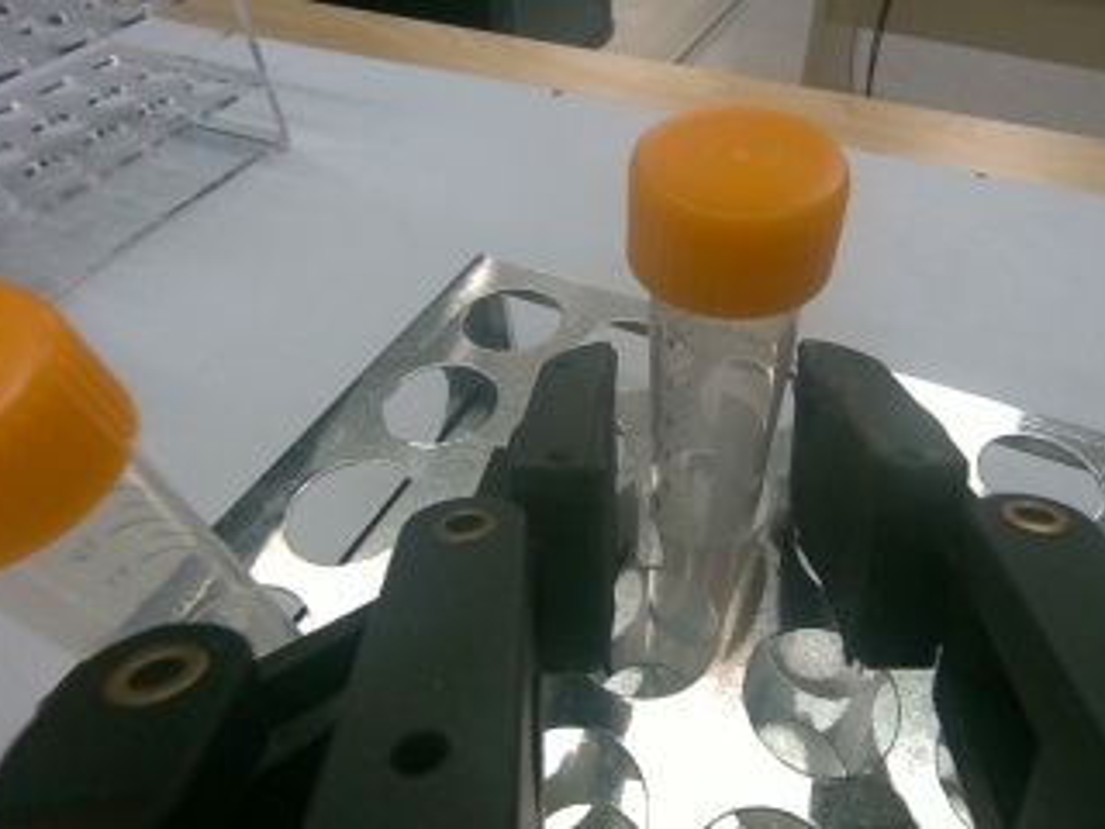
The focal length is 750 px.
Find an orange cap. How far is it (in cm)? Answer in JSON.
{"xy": [29, 423], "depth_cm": 5.0}
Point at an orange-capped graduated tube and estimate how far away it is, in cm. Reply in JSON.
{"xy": [737, 177], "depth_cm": 6.2}
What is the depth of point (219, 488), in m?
0.200
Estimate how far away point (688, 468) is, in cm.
8.5
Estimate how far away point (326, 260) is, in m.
0.269
